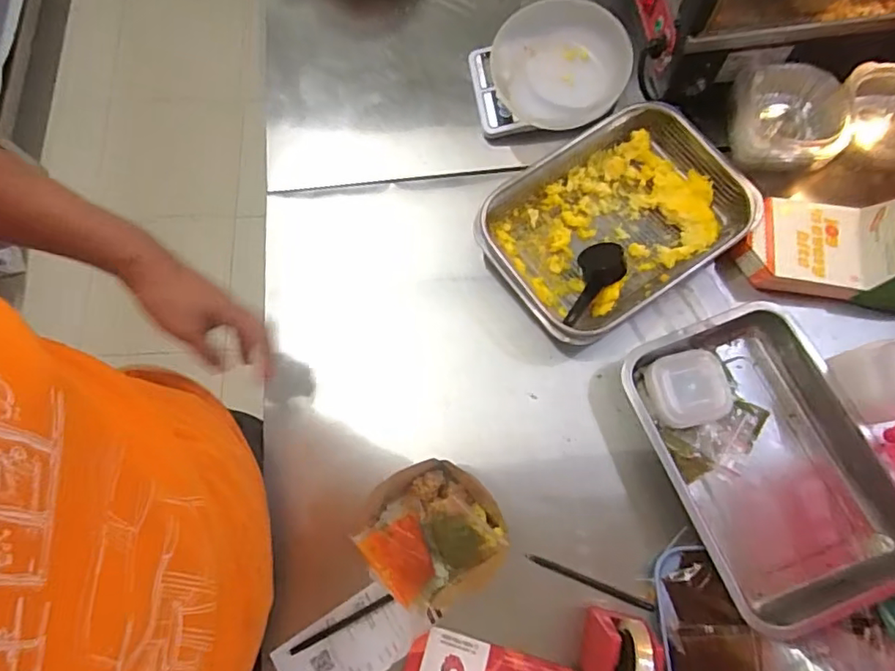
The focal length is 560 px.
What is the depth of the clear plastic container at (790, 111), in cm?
70.3
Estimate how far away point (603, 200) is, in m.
0.667
